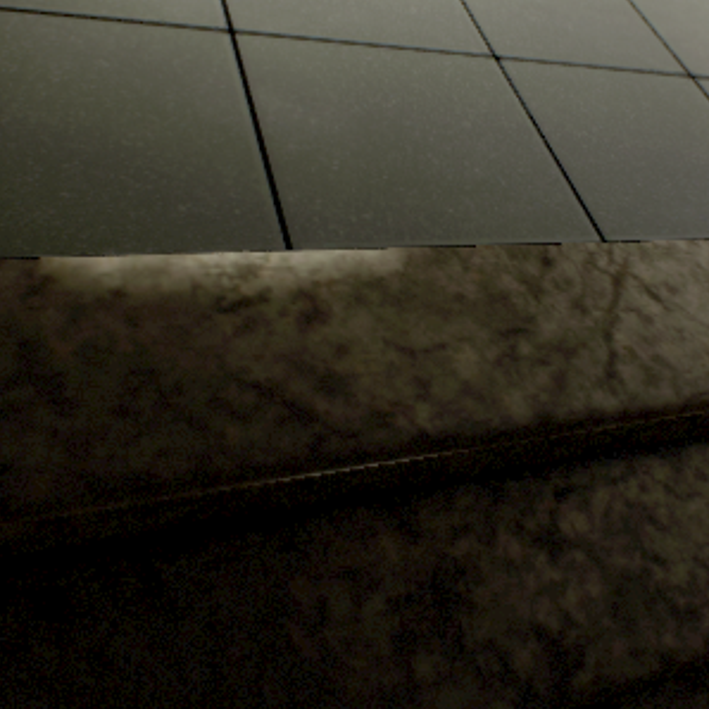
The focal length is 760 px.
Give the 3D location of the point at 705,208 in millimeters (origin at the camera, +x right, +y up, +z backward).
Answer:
(629, 261, -1269)

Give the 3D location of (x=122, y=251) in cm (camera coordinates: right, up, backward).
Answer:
(-27, 13, -94)

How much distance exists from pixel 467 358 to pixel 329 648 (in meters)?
0.37

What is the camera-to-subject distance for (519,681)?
91 cm

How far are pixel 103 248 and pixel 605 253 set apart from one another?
2.32 ft

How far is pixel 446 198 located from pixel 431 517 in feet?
1.52

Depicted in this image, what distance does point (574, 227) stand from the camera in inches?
45.5

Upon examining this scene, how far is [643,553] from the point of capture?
1.04m

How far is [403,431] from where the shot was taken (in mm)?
867

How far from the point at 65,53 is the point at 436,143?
0.56 meters

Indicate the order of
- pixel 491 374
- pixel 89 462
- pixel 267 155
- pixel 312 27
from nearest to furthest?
pixel 89 462 → pixel 491 374 → pixel 267 155 → pixel 312 27

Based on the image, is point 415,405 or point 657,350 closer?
point 415,405

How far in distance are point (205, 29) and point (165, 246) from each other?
0.49m

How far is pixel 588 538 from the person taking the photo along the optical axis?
1.03m

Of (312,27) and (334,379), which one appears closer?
(334,379)

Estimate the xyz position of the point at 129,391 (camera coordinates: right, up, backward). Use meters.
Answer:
(-0.22, -0.03, -0.83)

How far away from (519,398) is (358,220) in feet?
1.11

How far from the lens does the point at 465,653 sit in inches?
36.1

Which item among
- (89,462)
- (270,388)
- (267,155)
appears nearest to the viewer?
(89,462)

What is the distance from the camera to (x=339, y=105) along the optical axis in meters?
1.21

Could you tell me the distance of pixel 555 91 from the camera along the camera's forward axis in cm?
139

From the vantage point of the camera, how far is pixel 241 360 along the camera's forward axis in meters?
0.88
